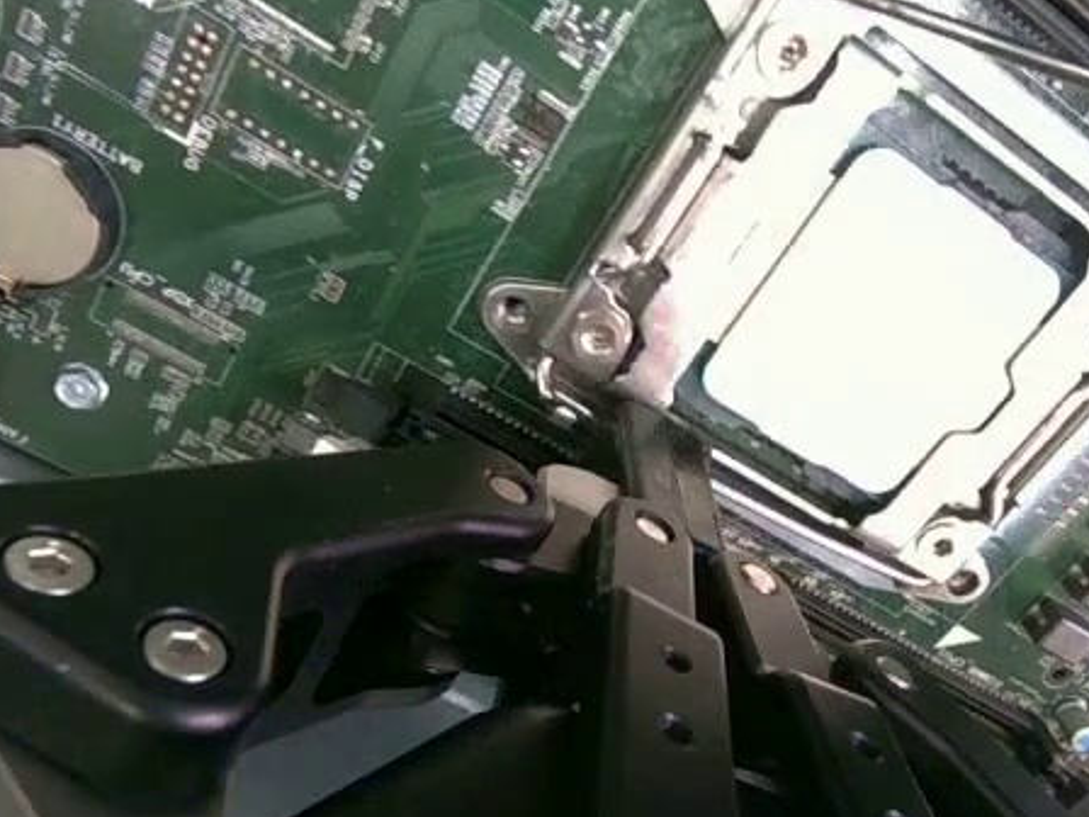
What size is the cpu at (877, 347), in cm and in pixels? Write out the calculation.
Real span: about 4.4 cm
Edges: (800, 453), (978, 210)
Span in pixels = sqrt((978 - 800)^2 + (453 - 210)^2) = 301 px
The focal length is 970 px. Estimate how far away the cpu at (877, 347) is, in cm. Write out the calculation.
Depth = focal length * real span / span in pixels = 970 * 4.4 / 301 = 14.2 cm
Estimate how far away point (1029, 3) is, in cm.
12.9
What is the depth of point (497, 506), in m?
0.108
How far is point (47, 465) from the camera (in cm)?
16.2
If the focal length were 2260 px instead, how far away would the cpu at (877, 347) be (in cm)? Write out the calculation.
Depth = focal length * real span / span in pixels = 2260 * 4.4 / 301 = 33.0 cm
